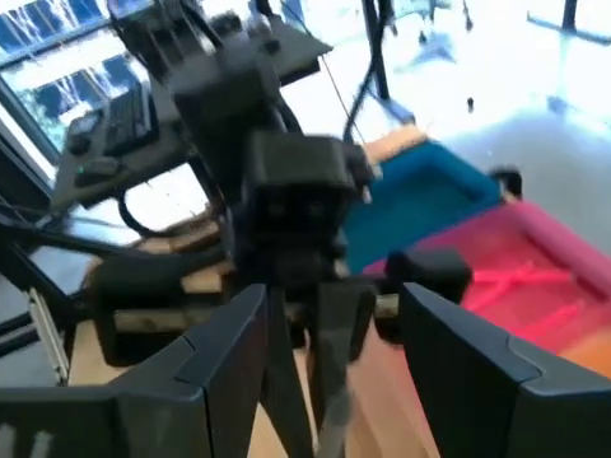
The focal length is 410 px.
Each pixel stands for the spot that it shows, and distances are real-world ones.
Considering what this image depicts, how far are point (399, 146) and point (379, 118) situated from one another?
2.105 metres

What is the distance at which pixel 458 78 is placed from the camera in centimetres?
288.5

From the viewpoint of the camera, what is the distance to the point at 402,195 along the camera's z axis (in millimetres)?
744

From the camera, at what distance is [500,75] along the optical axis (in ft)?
9.049

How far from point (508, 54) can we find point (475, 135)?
1.062 m

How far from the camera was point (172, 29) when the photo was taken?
1.306 feet

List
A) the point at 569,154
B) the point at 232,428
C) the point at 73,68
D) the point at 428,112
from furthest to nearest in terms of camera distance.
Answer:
the point at 73,68, the point at 428,112, the point at 569,154, the point at 232,428

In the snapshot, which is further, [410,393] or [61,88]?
[61,88]

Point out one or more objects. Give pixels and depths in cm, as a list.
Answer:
- pink bin pink pencils [521,272]: 55.9 cm

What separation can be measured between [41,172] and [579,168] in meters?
3.427

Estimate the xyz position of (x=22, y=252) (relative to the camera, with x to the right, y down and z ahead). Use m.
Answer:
(-0.435, 0.036, 0.621)

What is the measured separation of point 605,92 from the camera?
231.3 centimetres

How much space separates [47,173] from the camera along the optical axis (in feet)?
10.172

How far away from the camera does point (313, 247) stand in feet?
0.694

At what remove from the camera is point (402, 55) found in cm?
339.3

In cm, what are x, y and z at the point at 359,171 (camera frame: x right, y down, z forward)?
(2.9, -3.1, 22.0)

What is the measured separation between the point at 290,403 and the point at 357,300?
57 mm

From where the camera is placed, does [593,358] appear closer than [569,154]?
Yes
